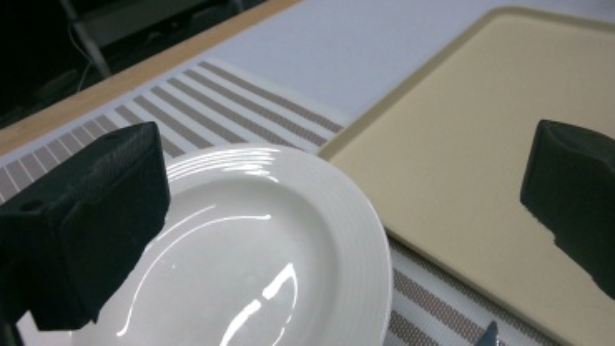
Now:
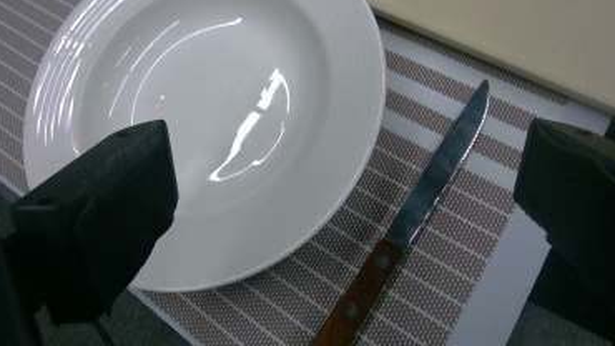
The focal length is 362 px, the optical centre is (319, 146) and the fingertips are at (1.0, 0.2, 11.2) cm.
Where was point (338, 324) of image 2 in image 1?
out of view
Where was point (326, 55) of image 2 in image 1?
[338, 264]
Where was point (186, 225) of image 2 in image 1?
out of view
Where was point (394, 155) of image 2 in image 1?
out of view
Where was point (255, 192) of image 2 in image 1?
out of view
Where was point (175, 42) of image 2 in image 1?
[205, 222]
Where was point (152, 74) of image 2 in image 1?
[174, 246]
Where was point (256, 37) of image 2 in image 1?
[278, 234]
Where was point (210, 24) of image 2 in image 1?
[241, 214]
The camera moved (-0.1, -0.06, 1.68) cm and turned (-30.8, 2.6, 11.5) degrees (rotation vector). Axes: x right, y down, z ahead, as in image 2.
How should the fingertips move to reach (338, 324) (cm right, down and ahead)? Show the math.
Same point in image 1: out of view, so can't triangulate
Depth by eye ≈ 17.7 cm
Right of the camera = (x − centre x) × depth ÷ focal length = (338 − 319) × 17.7 ÷ 362 = 0.9 cm
Down from the camera = (y − centre y) × depth ÷ focal length = (324 − 146) × 17.7 ÷ 362 = 8.7 cm
From the fingertips = (right, down, depth) − fingertips = (0.9, 8.7, 17.7) − (1.0, 0.2, 11.2) = (-0.1, 8.5, 6.5) cm
Would the fingertips close on that exact spot? no
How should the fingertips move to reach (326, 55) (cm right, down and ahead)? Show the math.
Same point in image 1: (338, 264)
Lens distortion: small
With the camera's turn undone = (338, 264) rotated by (30.8, -2.6, -11.5) degrees = (324, 61)
Parallax in y = 61 − 55 = 6 px, too small to triangulate
Depth by eye ≈ 20.0 cm
Right of the camera = (x − centre x) × depth ÷ focal length = (326 − 319) × 20.0 ÷ 362 = 0.4 cm
Down from the camera = (y − centre y) × depth ÷ focal length = (55 − 146) × 20.0 ÷ 362 = -5.0 cm
From the fingertips = (right, down, depth) − fingertips = (0.4, -5.0, 20.0) − (1.0, 0.2, 11.2) = (-0.6, -5.2, 8.8) cm
Would the fingertips close on that exact spot? no
